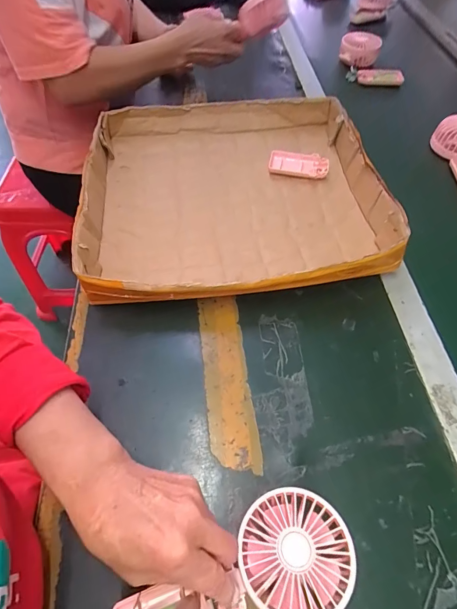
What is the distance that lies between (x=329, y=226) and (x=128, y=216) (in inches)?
11.58

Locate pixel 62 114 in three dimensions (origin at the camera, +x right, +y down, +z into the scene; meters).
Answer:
(-0.300, -0.345, 0.636)

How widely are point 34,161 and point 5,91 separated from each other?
0.406ft

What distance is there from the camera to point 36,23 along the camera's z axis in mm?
468

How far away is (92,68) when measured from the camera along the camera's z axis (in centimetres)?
55.1

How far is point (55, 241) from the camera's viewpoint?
123.3cm

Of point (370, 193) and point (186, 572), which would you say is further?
point (370, 193)

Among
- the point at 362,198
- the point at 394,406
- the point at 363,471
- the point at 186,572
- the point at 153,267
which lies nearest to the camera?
the point at 186,572

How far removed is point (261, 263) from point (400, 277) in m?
0.182

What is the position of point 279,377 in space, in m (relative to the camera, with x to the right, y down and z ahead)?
(0.057, 0.082, 0.392)

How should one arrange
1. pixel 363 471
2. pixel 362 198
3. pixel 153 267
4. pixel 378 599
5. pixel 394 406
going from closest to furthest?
pixel 378 599
pixel 363 471
pixel 394 406
pixel 153 267
pixel 362 198

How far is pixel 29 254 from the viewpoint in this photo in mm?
978

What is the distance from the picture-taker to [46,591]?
0.279 m

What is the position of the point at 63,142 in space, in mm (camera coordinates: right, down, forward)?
(-337, -331, 718)

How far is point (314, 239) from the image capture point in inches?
19.55

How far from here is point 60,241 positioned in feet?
4.104

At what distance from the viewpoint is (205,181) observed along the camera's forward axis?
1.844 feet

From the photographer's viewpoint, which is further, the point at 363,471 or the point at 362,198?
the point at 362,198

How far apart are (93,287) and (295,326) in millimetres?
240

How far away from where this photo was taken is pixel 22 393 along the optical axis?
0.866ft

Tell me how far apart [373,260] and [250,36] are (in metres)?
0.482

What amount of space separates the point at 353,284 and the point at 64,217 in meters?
0.749

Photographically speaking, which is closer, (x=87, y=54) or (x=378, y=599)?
(x=378, y=599)
